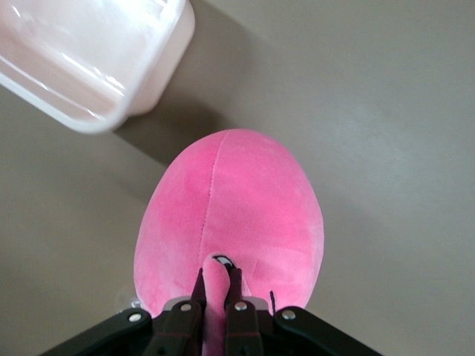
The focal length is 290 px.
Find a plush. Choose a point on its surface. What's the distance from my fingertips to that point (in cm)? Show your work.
Where the fingertips would meet: at (220, 283), depth ≈ 16.4 cm
Plush: at (234, 198), depth ≈ 19.1 cm
Forward = object depth - fingertip depth = 19.1 - 16.4 = 2.7 cm
Right of the fingertips ≈ 0.8 cm
Down from the fingertips ≈ -4.7 cm
Total distance = sqrt(forward^2 + right^2 + down^2) = sqrt(2.7^2 + 0.8^2 + (-4.7)^2) = 5.5 cm
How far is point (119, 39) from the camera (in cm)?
44.9
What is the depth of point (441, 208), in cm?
44.2
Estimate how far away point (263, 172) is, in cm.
20.0
